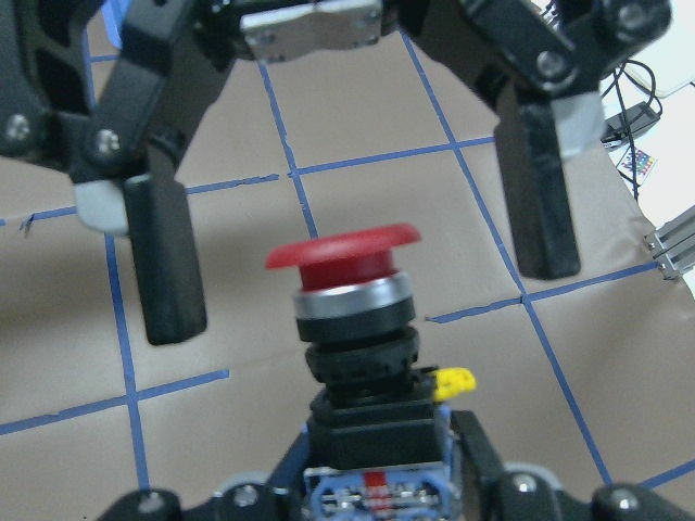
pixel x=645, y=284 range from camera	677 mm.
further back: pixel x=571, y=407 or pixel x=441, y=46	Pixel x=571, y=407.
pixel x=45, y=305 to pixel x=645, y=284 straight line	744 mm.
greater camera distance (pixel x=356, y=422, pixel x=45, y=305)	Pixel x=45, y=305.
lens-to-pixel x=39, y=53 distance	120 mm.
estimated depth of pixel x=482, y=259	658 mm.
